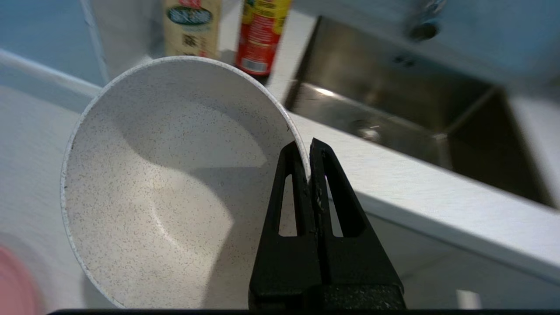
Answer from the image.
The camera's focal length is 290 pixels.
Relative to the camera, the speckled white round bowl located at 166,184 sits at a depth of 7 in.
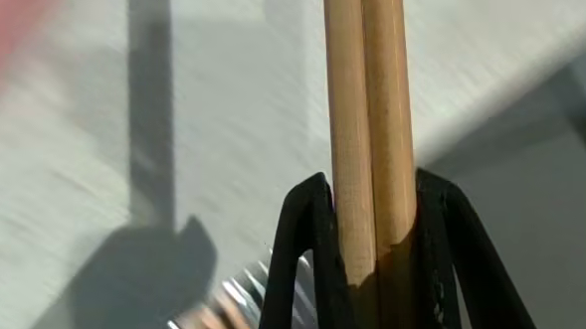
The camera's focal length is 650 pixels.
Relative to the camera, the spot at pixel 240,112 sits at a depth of 10 in.
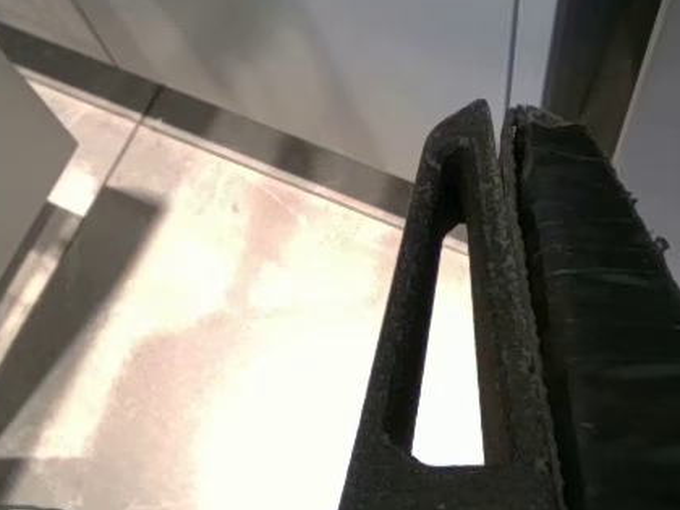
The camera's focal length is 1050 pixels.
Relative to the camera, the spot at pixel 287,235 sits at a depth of 34 in.
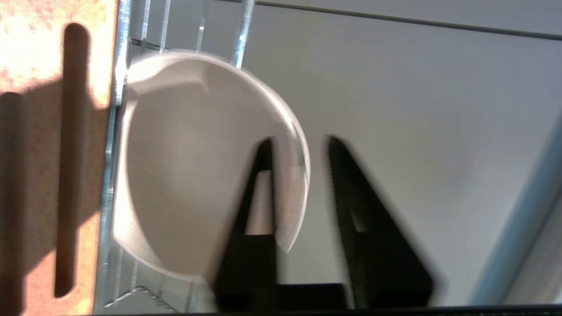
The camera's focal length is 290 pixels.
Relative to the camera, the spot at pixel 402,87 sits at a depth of 9 in.
